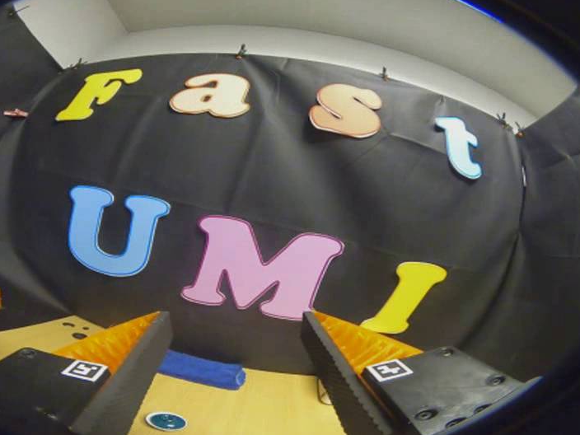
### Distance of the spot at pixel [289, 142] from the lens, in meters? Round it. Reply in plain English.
From where the picture was taken, the spot at pixel [289, 142] is about 0.60 m away.

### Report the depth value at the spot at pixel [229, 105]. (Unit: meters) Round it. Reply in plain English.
In camera coordinates, the spot at pixel [229, 105] has a depth of 0.60 m.

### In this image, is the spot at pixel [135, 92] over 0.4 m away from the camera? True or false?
True.

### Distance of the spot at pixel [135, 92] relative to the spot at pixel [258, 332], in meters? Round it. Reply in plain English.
Straight-line distance, the spot at pixel [258, 332] to the spot at pixel [135, 92]: 0.90 m.

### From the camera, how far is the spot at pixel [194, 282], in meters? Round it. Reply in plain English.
The camera depth at the spot at pixel [194, 282] is 0.58 m.

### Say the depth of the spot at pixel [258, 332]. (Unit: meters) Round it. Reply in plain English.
Relative to the camera, the spot at pixel [258, 332] sits at a depth of 0.61 m.

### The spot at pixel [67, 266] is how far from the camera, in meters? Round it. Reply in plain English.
The spot at pixel [67, 266] sits 0.52 m from the camera.

